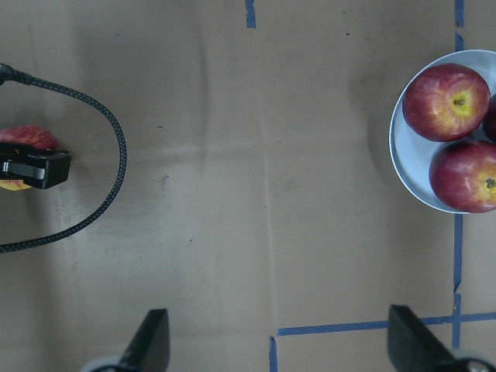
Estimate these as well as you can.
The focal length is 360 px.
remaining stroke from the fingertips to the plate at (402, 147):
0.267 m.
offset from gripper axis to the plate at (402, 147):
Right by 0.164 m, up by 0.073 m.
